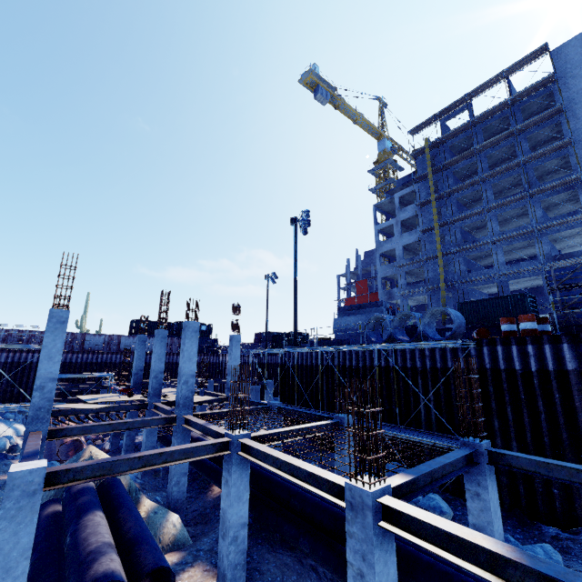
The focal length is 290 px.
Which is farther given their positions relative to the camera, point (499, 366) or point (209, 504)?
point (209, 504)

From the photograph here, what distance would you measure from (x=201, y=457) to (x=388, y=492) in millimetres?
5390

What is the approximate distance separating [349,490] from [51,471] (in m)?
6.34

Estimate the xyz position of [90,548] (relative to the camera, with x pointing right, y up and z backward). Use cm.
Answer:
(-464, -597, -673)

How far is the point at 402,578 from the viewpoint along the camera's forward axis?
6.68m

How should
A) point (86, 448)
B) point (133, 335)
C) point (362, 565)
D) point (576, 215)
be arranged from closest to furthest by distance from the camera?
1. point (362, 565)
2. point (86, 448)
3. point (576, 215)
4. point (133, 335)

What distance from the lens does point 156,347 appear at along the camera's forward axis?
17.2 m

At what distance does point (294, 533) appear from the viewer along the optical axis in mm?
9055

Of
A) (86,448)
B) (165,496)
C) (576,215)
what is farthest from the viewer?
(576,215)

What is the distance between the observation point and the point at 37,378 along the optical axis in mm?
10016

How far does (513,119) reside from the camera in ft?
112

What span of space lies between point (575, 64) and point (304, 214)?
3381 centimetres

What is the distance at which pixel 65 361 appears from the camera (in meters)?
33.7

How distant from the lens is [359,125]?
200ft

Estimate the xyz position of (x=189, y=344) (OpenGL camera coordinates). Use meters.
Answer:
(-4.68, -2.46, -13.45)

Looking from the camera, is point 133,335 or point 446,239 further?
point 133,335

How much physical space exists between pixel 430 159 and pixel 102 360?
5272 cm

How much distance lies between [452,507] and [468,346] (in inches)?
253

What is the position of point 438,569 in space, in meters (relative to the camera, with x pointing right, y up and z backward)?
(3.20, -6.03, -6.30)

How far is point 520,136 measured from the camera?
109ft

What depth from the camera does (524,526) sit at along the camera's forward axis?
10125 millimetres

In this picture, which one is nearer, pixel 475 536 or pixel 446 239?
pixel 475 536

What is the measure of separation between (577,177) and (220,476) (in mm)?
39364
